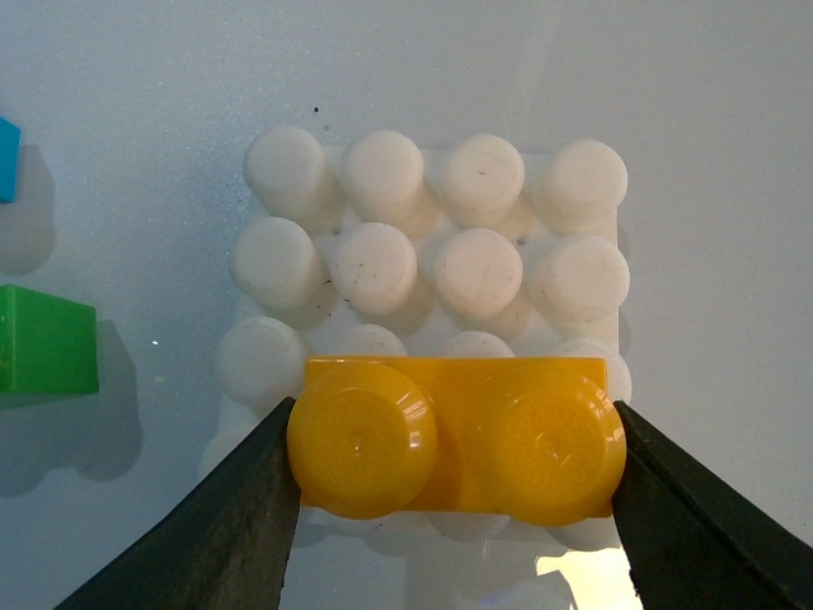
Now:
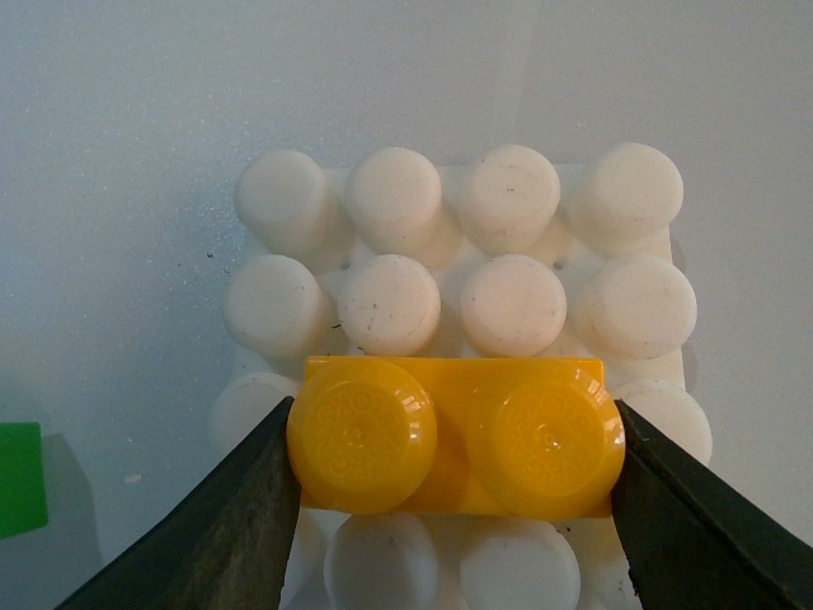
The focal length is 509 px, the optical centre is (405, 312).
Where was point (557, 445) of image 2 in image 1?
moved
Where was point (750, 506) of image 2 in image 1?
on the gripper
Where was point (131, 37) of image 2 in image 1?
[202, 20]
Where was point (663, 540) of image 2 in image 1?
on the gripper
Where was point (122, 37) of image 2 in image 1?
[194, 19]
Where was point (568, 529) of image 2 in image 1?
hidden
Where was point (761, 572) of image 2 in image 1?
on the gripper
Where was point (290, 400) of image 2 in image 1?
on the gripper
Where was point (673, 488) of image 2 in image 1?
on the gripper
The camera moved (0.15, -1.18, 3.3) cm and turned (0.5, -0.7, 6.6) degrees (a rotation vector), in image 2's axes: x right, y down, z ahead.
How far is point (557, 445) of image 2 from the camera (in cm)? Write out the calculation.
Match in image 1: it moved, so can't triangulate
Depth by eye ≈ 7.9 cm
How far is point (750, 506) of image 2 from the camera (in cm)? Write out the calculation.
Match in image 1: it moves with the camera, so can't triangulate
Depth by eye ≈ 7.1 cm
